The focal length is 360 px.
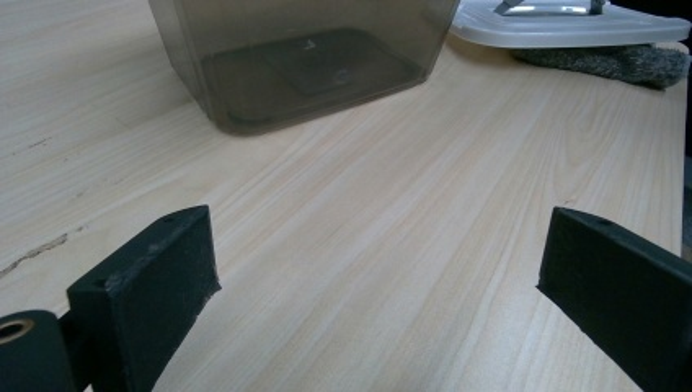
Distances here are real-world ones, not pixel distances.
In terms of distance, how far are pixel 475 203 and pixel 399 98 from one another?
0.116 meters

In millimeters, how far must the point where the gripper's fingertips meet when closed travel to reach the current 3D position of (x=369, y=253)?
76

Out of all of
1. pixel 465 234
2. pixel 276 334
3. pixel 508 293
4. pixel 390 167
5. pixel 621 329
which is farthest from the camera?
pixel 390 167

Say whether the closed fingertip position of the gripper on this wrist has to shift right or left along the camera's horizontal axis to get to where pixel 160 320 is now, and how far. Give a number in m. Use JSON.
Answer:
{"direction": "left", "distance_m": 0.045}

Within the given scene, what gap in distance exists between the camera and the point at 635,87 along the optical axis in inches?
13.39

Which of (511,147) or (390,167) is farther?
(511,147)

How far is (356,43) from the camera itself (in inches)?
9.18

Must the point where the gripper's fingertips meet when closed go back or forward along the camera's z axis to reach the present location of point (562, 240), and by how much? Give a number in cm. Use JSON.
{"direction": "back", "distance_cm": 3.8}

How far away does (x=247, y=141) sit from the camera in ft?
0.778

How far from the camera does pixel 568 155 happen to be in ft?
0.845

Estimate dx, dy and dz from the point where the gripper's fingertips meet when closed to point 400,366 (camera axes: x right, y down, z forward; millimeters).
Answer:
(13, 65, 36)

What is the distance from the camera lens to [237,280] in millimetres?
169

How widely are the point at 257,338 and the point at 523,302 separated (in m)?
0.128

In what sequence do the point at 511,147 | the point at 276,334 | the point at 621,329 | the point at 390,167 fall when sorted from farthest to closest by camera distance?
the point at 511,147
the point at 390,167
the point at 276,334
the point at 621,329

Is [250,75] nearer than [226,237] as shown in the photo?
No

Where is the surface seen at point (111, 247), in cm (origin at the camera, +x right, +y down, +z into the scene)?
(-11.6, 2.5, 17.4)

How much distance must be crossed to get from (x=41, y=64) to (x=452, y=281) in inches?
13.49

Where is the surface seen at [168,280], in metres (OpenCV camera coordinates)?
(-0.035, 0.017, 0.070)

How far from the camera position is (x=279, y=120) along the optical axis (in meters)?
0.243

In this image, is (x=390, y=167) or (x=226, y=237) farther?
(x=390, y=167)

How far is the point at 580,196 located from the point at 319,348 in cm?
19.3

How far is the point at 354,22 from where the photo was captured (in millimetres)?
221

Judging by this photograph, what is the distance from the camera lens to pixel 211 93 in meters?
0.215

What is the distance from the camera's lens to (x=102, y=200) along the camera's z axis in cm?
19.3

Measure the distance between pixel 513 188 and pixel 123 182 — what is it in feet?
0.783

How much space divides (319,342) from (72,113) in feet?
0.755

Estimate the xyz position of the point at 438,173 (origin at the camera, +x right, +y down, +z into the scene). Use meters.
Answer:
(0.060, -0.015, 0.232)
